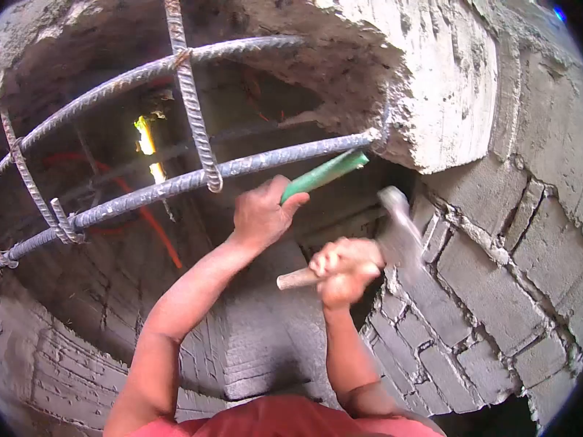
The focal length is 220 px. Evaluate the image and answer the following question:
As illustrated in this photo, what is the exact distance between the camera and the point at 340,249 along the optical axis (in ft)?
1.051

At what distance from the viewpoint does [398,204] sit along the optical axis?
0.787 ft

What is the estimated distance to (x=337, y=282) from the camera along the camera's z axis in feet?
1.008

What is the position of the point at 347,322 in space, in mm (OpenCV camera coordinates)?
(94, 172, 334)

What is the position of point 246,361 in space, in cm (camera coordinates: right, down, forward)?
(-40.8, 139.1, 180.1)

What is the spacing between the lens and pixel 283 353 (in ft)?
6.110

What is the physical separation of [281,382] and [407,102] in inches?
76.76

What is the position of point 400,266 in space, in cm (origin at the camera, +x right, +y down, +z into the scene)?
(40.6, 17.7, 74.5)

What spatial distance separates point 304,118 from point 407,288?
2.389 feet

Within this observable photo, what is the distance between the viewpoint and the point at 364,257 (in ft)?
0.926

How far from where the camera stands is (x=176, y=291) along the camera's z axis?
0.316 metres

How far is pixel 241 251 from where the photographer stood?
34.7cm

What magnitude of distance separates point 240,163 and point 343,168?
14.3cm

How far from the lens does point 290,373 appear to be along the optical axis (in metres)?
1.549

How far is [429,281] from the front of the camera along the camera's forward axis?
0.605 m
